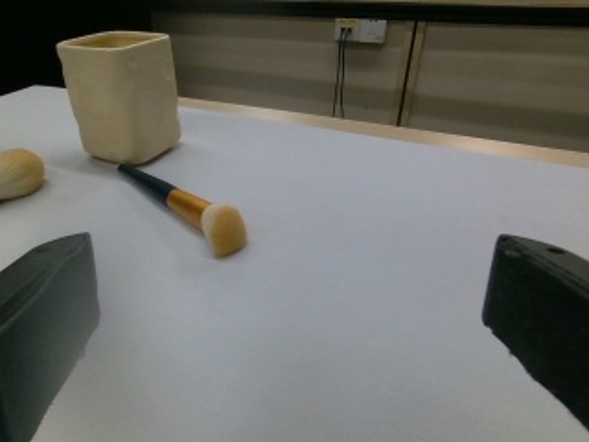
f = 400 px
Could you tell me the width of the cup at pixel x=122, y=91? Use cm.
9.6 cm

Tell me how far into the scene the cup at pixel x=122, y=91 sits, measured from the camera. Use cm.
34.1 cm

